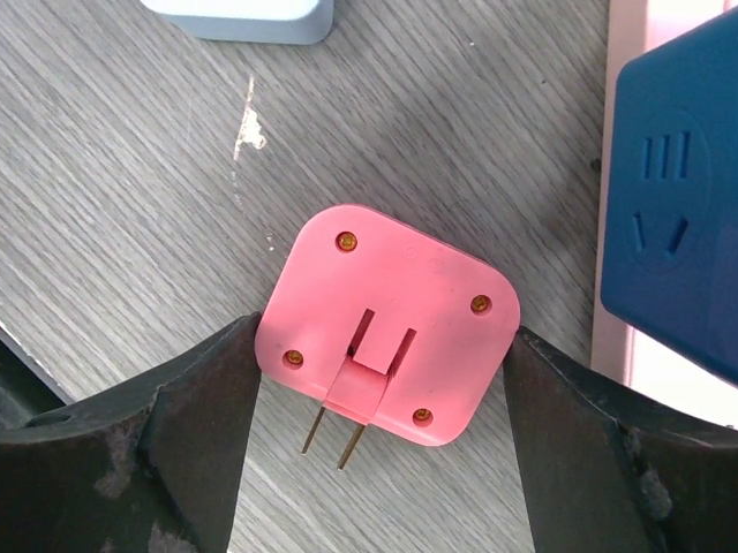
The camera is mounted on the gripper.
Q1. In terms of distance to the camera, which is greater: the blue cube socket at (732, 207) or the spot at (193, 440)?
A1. The spot at (193, 440)

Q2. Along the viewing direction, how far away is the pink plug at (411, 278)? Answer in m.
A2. 0.130 meters

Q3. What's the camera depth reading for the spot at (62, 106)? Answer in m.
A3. 0.146 meters

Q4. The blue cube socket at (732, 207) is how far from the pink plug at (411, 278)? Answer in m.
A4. 0.073 meters

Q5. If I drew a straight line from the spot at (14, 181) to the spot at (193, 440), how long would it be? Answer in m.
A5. 0.106 meters

